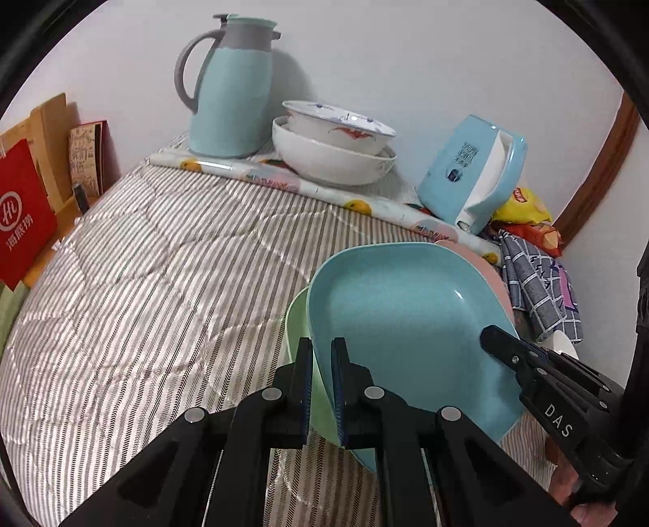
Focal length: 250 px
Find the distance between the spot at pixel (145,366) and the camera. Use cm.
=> It's about 15cm away.
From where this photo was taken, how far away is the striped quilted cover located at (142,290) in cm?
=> That's 19cm.
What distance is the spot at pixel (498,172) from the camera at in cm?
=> Depth: 26cm.
